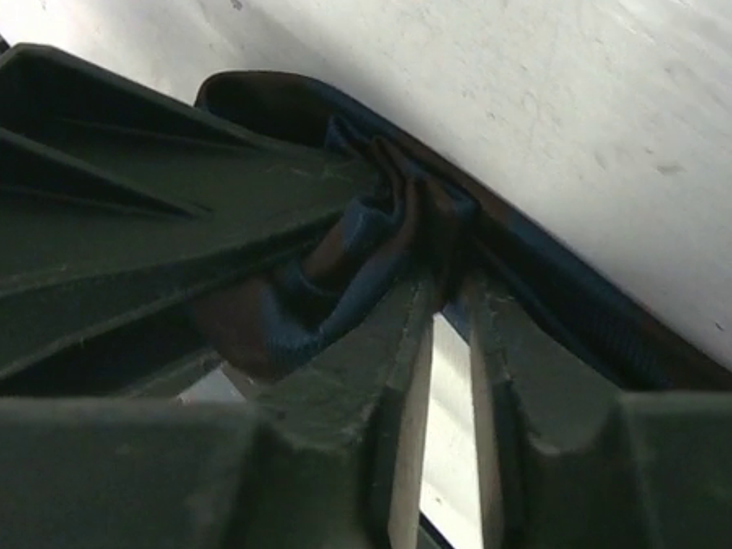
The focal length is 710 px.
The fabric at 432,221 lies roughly 0.018 meters from the fingertips.
